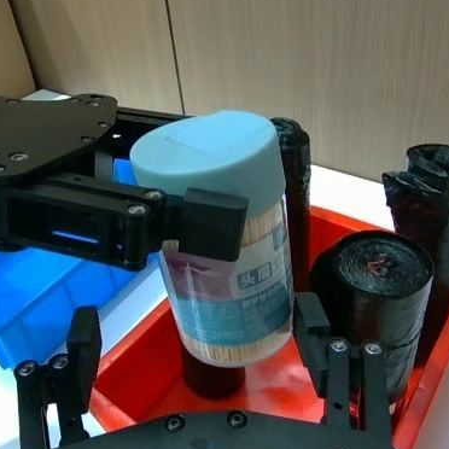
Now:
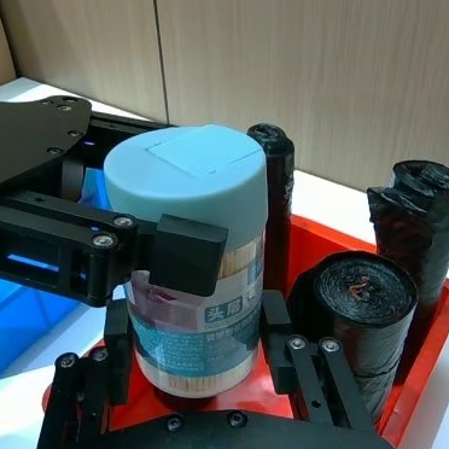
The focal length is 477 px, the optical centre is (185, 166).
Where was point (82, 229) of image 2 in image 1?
[117, 201]
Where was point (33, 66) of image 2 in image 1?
[51, 78]
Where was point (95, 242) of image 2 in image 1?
[130, 211]
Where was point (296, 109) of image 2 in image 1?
[310, 104]
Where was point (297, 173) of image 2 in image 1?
[314, 167]
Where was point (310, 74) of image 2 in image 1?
[323, 69]
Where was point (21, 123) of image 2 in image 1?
[55, 119]
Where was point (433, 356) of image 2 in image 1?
out of view
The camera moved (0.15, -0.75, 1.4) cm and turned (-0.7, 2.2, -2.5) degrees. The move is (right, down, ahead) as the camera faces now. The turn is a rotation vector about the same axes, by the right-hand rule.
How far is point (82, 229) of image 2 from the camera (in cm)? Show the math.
In image 1: (117, 201)
Lens distortion: small
Without the rotation = (117, 201) rotated by (0.7, -2.2, 2.5) degrees = (97, 192)
Disparity in y = 192 - 229 = -37 px
Pixels from centre = 192 - 166 = 26 px
Depth = (focal length × move down - pixels from centre × move ahead) / disparity = (477 × (-0.75) - 26 × 1.4) / (-37) = (-357.75 - 36.4) / (-37) = -394.15 / (-37) = 10.7 cm
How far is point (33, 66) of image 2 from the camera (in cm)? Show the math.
In image 1: (51, 78)
Lens distortion: small
Without the rotation = (51, 78) rotated by (0.7, -2.2, 2.5) degrees = (35, 65)
Disparity in x = 35 - 33 = 2 px, too small to triangulate
Depth by eye ≈ 89.7 cm
